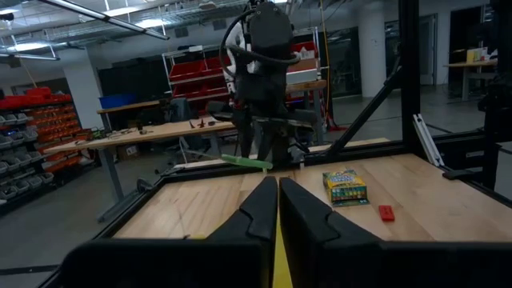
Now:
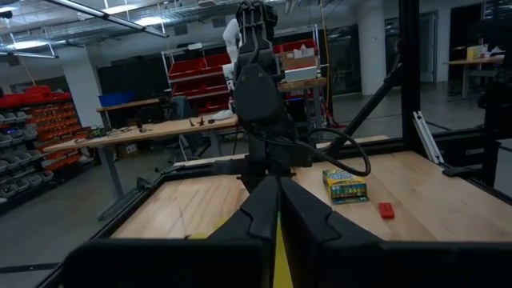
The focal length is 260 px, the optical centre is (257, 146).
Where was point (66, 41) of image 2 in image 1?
[67, 43]
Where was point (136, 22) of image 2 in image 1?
[137, 24]
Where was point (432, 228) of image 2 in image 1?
[432, 231]
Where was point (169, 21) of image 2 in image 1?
[169, 23]
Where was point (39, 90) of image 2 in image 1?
[40, 92]
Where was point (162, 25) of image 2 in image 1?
[163, 27]
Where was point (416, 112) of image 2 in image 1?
[416, 115]
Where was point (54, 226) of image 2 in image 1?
[54, 228]
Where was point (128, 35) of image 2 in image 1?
[129, 37]
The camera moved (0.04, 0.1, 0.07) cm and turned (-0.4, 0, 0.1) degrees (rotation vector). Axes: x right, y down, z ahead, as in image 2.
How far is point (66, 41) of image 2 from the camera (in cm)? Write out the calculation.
In image 1: (67, 43)
Lens distortion: small
With the camera's turn undone = (67, 43) rotated by (0.4, 0, -0.1) degrees = (66, 41)
Disparity in x = 66 - 66 = 0 px, too small to triangulate
Estimated depth ≈ 514.0 cm
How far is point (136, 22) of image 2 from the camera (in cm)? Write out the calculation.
In image 1: (137, 24)
Lens distortion: small
With the camera's turn undone = (137, 24) rotated by (0.4, 0, -0.1) degrees = (136, 22)
Disparity in x = 136 - 136 = 0 px, too small to triangulate
Estimated depth ≈ 495.3 cm
